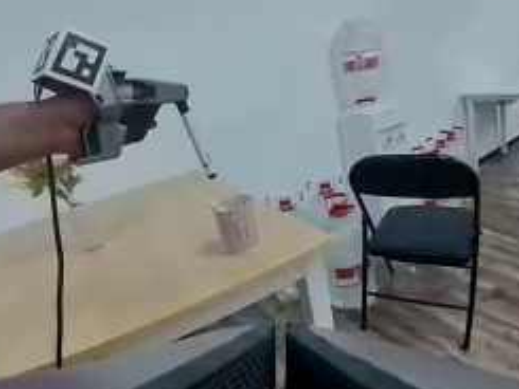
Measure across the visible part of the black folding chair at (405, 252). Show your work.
Real size ≈ 43.9 cm
Edge pixels: (363, 254), (480, 250)
Apparent size = √((480 - 363)² + (254 - 250)²) = 117 px
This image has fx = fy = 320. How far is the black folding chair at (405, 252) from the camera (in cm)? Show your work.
Distance from the camera = focal length · real size / apparent size = 320 · 43.9 / 117 = 120.1 cm
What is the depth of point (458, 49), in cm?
242.5
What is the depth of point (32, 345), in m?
0.415
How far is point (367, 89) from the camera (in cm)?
168.9
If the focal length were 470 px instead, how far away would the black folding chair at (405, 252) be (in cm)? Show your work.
Distance from the camera = focal length · real size / apparent size = 470 · 43.9 / 117 = 176.4 cm
